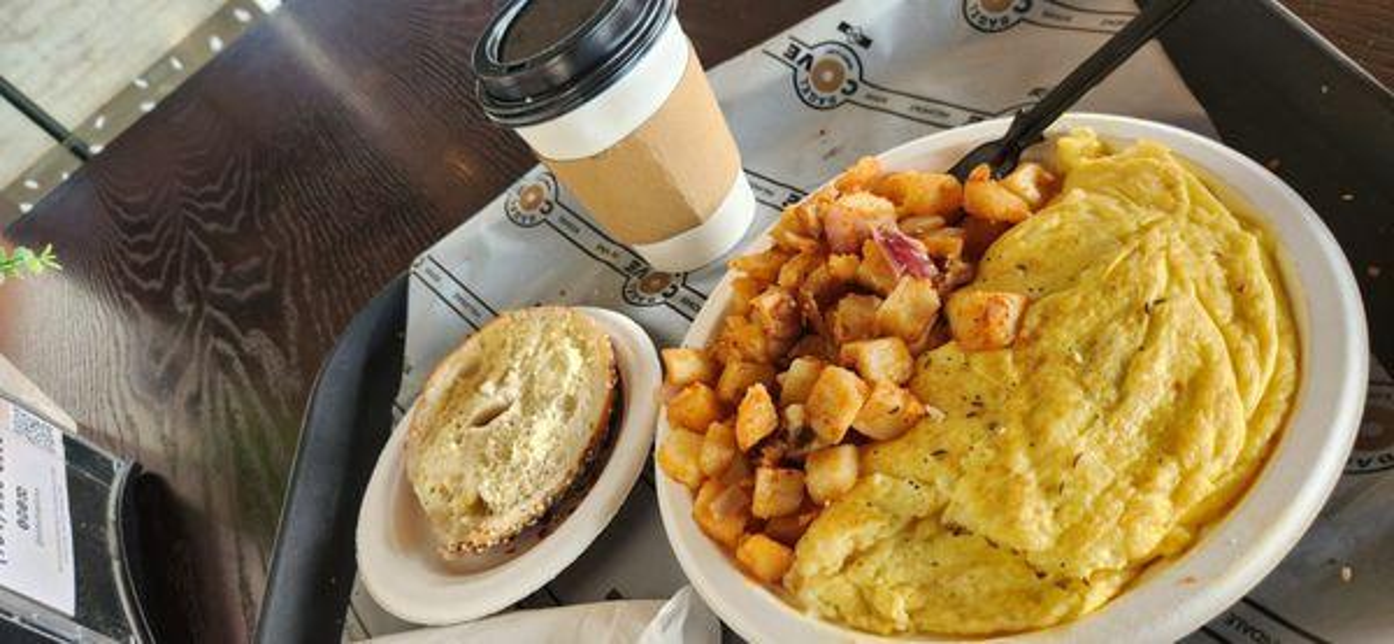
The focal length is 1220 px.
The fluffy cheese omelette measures 0.101 metres across.
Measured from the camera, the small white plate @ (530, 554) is 0.493 metres away.
